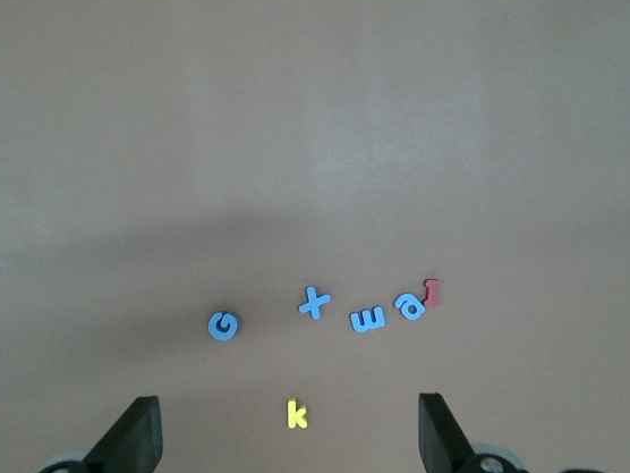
Operator: Check whether the distance from the camera to the spot at (414, 208) is below 30 cm. True or false?
Robot: false
Operator: Check whether the distance from the camera to the spot at (112, 218) is below 30 cm. True or false?
Robot: false
Operator: Check whether the distance from the camera to the spot at (512, 85) is below 30 cm. True or false?
Robot: false
